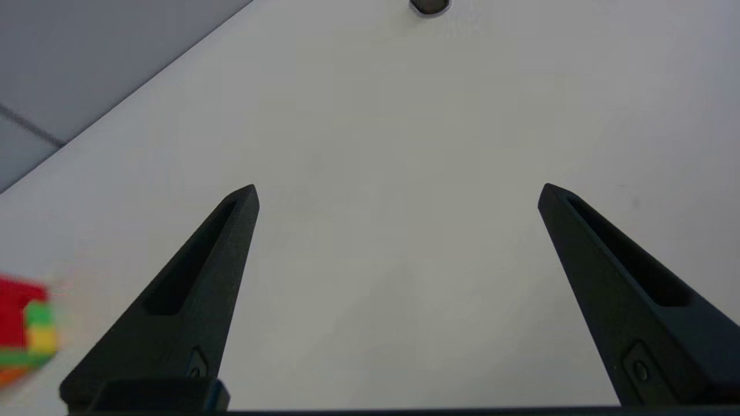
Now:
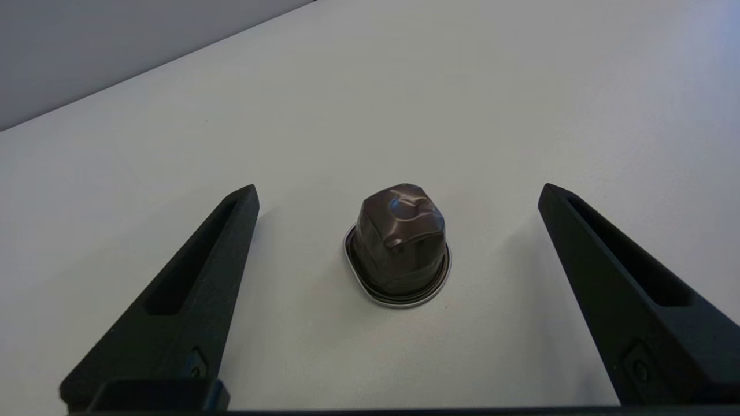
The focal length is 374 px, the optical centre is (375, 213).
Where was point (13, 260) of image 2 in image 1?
[276, 45]
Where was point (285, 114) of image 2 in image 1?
out of view
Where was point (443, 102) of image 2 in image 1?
out of view
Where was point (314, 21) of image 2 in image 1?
out of view
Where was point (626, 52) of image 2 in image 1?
out of view
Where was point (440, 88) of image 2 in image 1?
out of view
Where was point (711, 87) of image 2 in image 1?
out of view
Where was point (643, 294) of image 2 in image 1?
on the gripper
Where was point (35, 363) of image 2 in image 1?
[300, 68]
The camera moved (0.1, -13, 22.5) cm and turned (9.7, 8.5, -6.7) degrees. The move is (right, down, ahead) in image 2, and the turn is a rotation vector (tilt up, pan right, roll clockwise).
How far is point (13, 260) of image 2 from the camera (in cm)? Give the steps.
Match in image 1: (276, 45)
Lens distortion: small
With the camera's turn undone = (276, 45) rotated by (-9.7, -8.5, 6.7) degrees = (239, 97)
Parallax in x = 239 − 13 = 226 px
Pixels from centre = 239 − 375 = -136 px
Depth = (focal length × move right − pixels from centre × move ahead) ÷ parallax = (374 × 0.1 − (-136) × 22.5) ÷ 226 = (37.4 − (-3060)) ÷ 226 = 3097.4 ÷ 226 = 13.7 cm
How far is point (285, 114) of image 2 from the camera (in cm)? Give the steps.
Match in image 1: out of view, so can't triangulate
Estimated depth ≈ 18.3 cm
